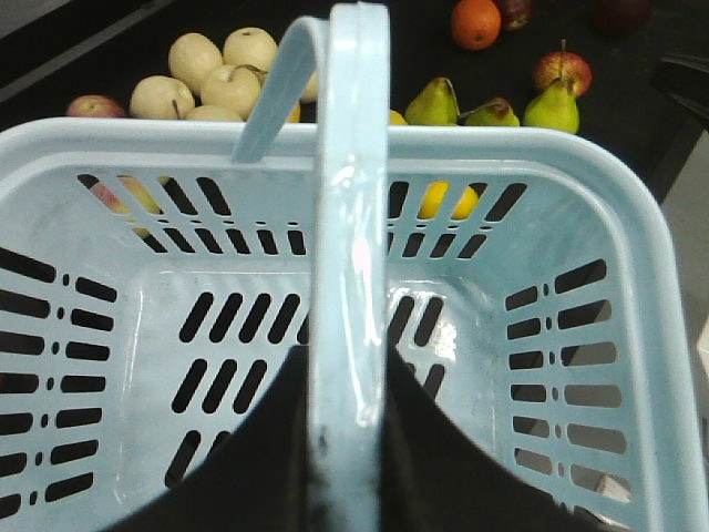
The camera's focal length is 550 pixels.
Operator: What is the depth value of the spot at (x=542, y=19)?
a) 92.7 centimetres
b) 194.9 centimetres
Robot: a
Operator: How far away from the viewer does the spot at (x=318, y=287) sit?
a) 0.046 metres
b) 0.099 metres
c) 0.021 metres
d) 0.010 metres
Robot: b
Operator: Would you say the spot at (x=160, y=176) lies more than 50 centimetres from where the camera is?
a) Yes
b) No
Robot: b
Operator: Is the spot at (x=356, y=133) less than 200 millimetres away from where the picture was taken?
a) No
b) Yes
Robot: b
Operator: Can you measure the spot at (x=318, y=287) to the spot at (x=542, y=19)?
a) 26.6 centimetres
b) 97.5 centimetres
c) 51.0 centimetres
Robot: b
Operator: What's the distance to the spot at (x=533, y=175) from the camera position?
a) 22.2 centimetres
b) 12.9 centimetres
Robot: a
